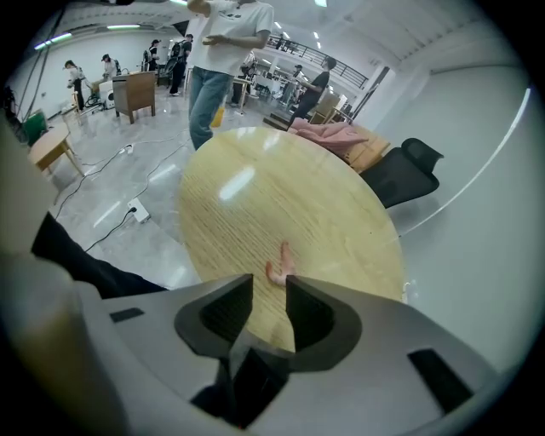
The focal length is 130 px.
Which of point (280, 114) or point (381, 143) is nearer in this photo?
point (381, 143)

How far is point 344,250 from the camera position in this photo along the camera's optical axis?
197mm

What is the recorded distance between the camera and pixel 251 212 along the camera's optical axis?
0.579 ft

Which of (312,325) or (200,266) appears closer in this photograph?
(312,325)

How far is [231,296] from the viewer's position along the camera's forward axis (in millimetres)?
75

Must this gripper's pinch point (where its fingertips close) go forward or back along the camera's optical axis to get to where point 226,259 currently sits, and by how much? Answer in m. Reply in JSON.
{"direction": "forward", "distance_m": 0.024}

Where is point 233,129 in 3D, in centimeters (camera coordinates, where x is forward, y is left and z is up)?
(30.2, 9.9, 22.3)

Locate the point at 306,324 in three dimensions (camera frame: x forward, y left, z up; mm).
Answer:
(76, -26, -82)

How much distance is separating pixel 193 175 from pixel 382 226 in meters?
0.47

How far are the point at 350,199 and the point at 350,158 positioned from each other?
181.8 centimetres

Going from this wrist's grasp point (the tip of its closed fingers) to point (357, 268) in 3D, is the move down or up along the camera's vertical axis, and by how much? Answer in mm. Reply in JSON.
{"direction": "down", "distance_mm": 41}

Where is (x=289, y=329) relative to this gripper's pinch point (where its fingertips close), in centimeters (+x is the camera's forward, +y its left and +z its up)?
(0.0, -2.6, -7.0)

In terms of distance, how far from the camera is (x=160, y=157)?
118.7cm

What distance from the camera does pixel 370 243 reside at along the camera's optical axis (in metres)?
0.23

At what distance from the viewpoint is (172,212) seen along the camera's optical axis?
3.123ft

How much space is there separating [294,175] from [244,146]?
0.422 ft

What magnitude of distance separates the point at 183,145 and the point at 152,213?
108.9 cm

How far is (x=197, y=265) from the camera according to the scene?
0.12 meters

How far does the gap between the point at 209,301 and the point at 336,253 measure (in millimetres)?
191

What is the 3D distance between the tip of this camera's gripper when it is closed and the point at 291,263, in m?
0.06

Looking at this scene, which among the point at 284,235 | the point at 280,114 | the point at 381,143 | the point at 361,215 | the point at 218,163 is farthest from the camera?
the point at 280,114

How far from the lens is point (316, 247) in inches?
7.14

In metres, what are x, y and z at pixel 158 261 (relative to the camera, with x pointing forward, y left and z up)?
(0.724, 0.812, -0.354)

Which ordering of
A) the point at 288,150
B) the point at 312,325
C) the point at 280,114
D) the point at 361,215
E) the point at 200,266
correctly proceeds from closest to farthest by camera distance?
the point at 312,325, the point at 200,266, the point at 361,215, the point at 288,150, the point at 280,114

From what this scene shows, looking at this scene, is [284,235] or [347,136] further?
[347,136]

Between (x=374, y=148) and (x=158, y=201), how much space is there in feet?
7.95

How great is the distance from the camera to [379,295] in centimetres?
16.7
